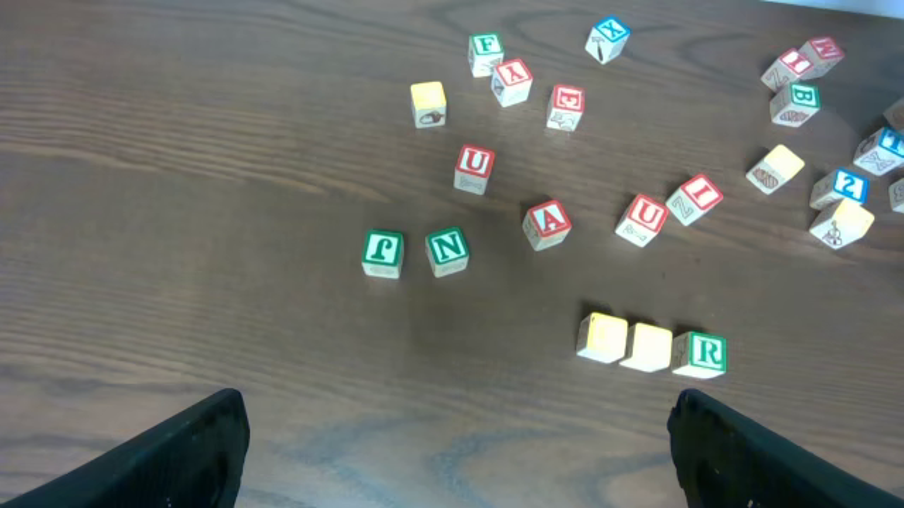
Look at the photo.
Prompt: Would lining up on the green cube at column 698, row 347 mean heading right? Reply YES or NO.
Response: YES

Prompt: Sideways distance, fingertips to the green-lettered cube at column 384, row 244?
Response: Left: 5.7 cm

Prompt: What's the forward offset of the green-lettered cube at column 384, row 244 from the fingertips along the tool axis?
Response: 27.1 cm

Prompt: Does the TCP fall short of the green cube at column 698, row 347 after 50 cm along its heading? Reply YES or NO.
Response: NO

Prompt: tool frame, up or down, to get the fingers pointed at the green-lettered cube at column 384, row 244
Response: Down

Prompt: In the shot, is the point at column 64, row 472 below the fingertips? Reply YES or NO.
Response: YES

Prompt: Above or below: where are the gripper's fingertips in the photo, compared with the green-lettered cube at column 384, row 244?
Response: Below

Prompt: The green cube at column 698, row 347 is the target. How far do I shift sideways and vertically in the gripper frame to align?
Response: Right: 19.1 cm, down: 15.1 cm

